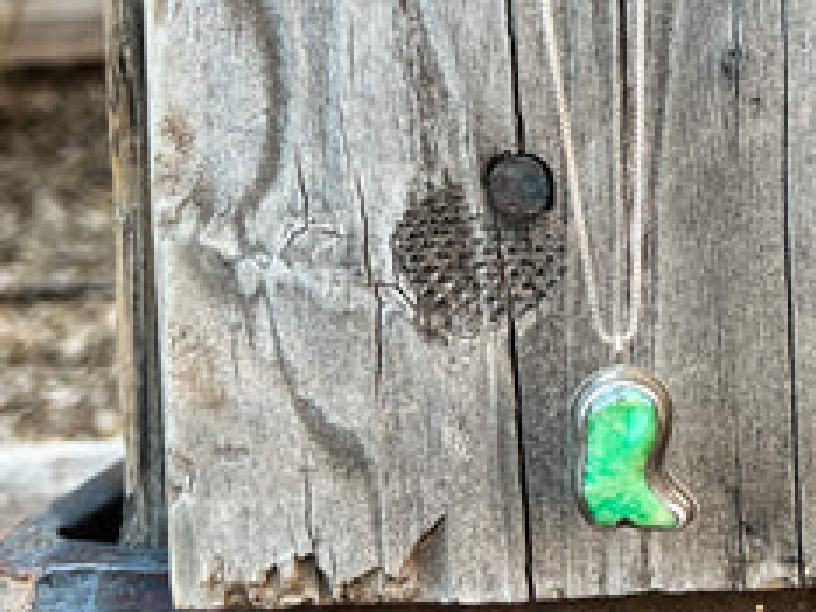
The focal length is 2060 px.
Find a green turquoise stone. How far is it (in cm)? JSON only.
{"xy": [625, 463], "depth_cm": 32.4}
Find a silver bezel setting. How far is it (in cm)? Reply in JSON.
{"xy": [656, 456], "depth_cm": 32.6}
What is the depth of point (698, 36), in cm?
34.3
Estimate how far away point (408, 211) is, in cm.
34.3
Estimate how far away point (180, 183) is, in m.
0.343
